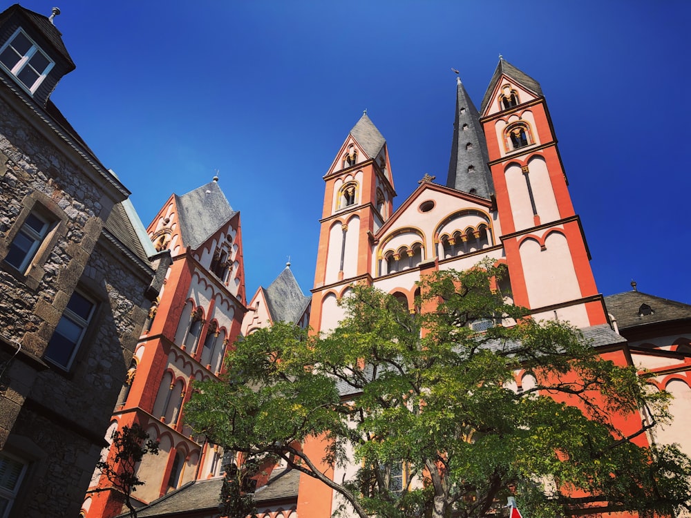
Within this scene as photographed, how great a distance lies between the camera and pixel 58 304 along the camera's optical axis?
9.58 metres

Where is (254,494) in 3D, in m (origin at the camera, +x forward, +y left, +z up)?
(18.94, 3.08, -8.00)

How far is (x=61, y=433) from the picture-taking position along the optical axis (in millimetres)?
9883

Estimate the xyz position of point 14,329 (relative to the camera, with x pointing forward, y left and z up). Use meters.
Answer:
(8.74, 5.17, -1.11)

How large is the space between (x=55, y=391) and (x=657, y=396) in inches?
437

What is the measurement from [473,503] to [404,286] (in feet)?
35.0

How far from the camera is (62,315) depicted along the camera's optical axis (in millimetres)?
10398

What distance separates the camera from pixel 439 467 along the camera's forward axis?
45.4ft

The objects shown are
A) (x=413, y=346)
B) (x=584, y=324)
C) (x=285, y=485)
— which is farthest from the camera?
(x=285, y=485)

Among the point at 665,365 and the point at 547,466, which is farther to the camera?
the point at 665,365

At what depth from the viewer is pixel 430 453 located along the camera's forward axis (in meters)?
10.3

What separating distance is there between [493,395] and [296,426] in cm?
424

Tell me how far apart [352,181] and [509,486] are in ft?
56.3

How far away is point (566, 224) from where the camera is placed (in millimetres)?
18562

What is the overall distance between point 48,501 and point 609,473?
9639 mm

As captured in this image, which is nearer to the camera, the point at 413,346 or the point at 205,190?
the point at 413,346

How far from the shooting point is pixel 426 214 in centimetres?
2303

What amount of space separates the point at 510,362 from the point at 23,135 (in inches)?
419

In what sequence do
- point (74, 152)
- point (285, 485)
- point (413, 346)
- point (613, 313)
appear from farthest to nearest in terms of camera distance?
point (613, 313), point (285, 485), point (413, 346), point (74, 152)

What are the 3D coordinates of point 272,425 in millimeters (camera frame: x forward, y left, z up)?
(11758, 1535, -3498)

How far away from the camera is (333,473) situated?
54.3 feet

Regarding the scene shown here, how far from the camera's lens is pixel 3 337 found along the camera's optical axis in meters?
8.48

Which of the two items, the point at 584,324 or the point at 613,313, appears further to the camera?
the point at 613,313
